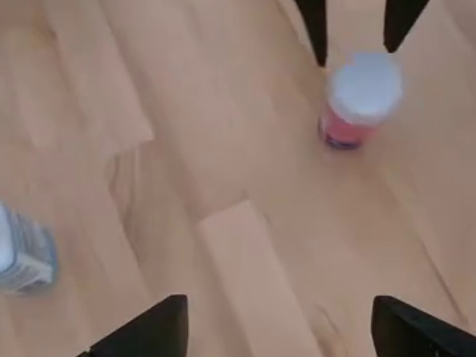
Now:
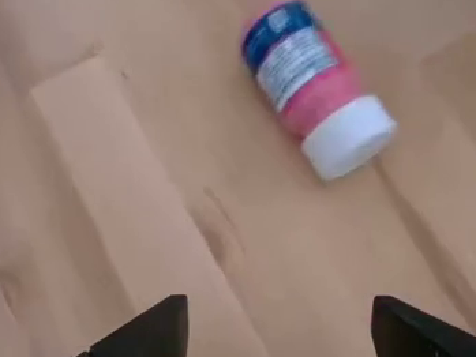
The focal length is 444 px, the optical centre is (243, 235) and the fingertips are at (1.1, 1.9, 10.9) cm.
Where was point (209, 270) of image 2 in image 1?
out of view
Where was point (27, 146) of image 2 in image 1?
[196, 262]
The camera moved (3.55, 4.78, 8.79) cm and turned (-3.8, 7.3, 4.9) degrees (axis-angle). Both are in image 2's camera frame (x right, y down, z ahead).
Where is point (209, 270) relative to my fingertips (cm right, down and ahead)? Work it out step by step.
In image 1: out of view, so can't triangulate
Depth by eye ≈ 20.4 cm
Right of the camera = (x − centre x) × depth / focal length = (209 − 243) × 20.4 / 444 = -1.6 cm
Down from the camera = (y − centre y) × depth / focal length = (270 − 235) × 20.4 / 444 = 1.6 cm
Offset = (right, down, depth) − fingertips = (-1.6, 1.6, 20.4) − (1.1, 1.9, 10.9) = (-2.7, -0.3, 9.5) cm
Is that point where the fingertips would close? no
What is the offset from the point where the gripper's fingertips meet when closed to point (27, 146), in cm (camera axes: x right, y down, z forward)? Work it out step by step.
In image 1: (196, 262)
Lens distortion: small
Corrected for the turn = (196, 262) rotated by (3.8, -7.3, -4.9) degrees = (139, 239)
Disparity in x = 139 − 27 = 112 px
Pixels from centre = 139 − 243 = -104 px
Depth = (focal length × move right − pixels from centre × move ahead) / disparity = (444 × 3.55 − (-104) × 8.79) / 112 = (1576.2 − (-914.16)) / 112 = 2490.36 / 112 = 22.2 cm
Right of the camera = (x − centre x) × depth / focal length = (27 − 243) × 22.2 / 444 = -10.8 cm
Down from the camera = (y − centre y) × depth / focal length = (146 − 235) × 22.2 / 444 = -4.5 cm
Offset = (right, down, depth) − fingertips = (-10.8, -4.5, 22.2) − (1.1, 1.9, 10.9) = (-11.9, -6.4, 11.3) cm
Is that point where the fingertips would close? no
